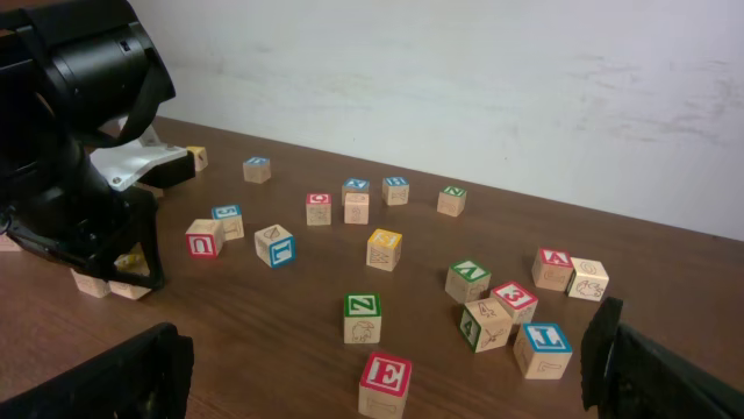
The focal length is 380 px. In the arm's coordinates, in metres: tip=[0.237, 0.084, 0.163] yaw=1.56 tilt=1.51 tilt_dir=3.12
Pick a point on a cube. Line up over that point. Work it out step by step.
Cube: at (543, 353)
Spot straight below the gripper: below the picture
Gap right in the picture ≈ 0.138 m
Gap up in the picture ≈ 0.132 m
Picture right, in the arm's axes = (cos(yaw), sin(yaw)) = (cos(1.56), sin(1.56)) = (0.011, 1.000)
Picture up, in the arm's axes = (-sin(yaw), cos(yaw)) = (-1.000, 0.011)
Move = gap right × picture right + gap up × picture up = 0.138 × (0.011, 1.000) + 0.132 × (-1.000, 0.011) = (-0.130, 0.139) m
Goal = tip + move = (0.237, 0.084) + (-0.130, 0.139) = (0.107, 0.223) m
Length of the move = √((-0.130)² + 0.139²) = 0.190 m
Lined up before the move (within 0.02 m)? 0.190 ≥ 0.02, so no
